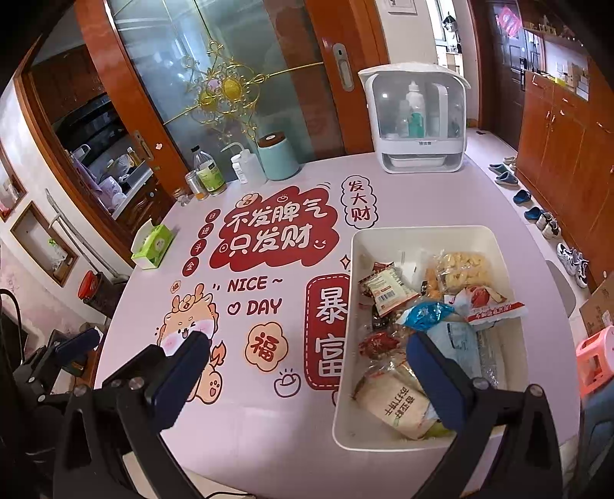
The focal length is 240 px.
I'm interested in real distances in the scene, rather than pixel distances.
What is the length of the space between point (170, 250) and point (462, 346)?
2.459ft

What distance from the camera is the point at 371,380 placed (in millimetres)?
283

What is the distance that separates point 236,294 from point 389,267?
0.984 ft

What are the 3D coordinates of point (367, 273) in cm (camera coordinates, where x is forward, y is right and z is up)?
(40.0, 10.5, -1.6)

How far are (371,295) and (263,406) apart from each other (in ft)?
0.795

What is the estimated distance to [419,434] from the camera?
0.681 feet

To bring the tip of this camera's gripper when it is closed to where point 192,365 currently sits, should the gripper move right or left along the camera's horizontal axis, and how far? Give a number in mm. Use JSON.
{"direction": "left", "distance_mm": 52}

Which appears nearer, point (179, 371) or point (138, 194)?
point (179, 371)

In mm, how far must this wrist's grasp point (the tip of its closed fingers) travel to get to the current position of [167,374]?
81

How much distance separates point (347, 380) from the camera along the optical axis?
256mm

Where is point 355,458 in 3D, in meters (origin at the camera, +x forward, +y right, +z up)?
(0.231, 0.065, -0.261)

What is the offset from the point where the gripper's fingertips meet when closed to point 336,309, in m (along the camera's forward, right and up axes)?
(0.255, 0.047, -0.039)

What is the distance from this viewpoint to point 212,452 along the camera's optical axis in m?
0.268

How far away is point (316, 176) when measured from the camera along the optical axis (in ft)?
2.158

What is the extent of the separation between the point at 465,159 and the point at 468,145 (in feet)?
6.569

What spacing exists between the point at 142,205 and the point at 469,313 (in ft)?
6.134

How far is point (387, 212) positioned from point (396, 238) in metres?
0.156

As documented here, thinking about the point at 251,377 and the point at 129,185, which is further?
the point at 129,185

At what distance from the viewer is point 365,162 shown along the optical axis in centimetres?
64.4

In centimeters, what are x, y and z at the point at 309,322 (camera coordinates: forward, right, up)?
(38.3, 0.4, -9.7)

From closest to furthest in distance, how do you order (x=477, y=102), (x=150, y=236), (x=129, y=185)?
(x=150, y=236)
(x=129, y=185)
(x=477, y=102)

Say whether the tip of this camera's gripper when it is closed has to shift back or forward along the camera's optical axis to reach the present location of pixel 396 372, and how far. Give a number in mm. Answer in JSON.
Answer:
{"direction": "forward", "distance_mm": 148}

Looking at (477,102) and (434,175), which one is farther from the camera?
(477,102)

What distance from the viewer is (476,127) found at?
6.853 feet

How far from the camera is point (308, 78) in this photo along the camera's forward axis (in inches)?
21.20

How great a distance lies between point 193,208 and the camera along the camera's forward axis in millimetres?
759

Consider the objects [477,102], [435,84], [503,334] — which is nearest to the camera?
[503,334]
